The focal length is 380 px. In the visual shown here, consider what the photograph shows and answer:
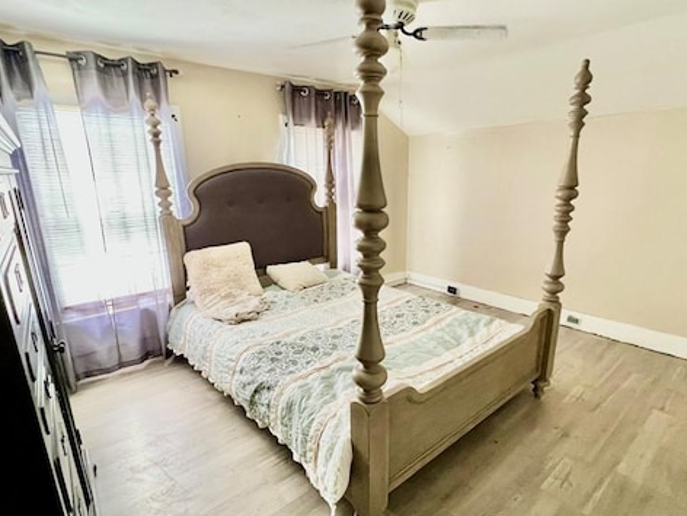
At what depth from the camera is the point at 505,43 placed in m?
2.57

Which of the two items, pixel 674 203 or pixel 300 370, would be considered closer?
pixel 300 370

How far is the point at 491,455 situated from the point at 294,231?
242 centimetres

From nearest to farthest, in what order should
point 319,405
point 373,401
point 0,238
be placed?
point 0,238 → point 373,401 → point 319,405

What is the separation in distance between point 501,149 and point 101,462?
4.12m

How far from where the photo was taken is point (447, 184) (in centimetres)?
445

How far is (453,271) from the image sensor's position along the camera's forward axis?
4.56 m

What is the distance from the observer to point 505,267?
159 inches

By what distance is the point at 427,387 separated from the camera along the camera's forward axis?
1673mm

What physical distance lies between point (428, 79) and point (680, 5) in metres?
1.85

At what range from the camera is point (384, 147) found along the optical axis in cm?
455

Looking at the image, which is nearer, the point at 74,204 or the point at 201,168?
the point at 74,204

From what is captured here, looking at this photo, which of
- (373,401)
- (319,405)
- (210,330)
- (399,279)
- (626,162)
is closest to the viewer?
(373,401)

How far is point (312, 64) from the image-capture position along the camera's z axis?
3.14 metres

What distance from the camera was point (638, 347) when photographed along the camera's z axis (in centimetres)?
314

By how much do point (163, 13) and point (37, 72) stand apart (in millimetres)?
945

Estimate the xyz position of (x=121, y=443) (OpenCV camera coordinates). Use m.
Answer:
(-1.27, 1.07, 2.16)

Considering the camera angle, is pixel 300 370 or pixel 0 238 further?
pixel 300 370

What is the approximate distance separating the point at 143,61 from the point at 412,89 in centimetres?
232

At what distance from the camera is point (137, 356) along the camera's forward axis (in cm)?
300

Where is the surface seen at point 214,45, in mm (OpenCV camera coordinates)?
(-867, -1429, 2664)

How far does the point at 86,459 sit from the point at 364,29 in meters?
2.10

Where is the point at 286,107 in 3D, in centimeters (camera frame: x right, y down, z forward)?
(-51, -136, 352)
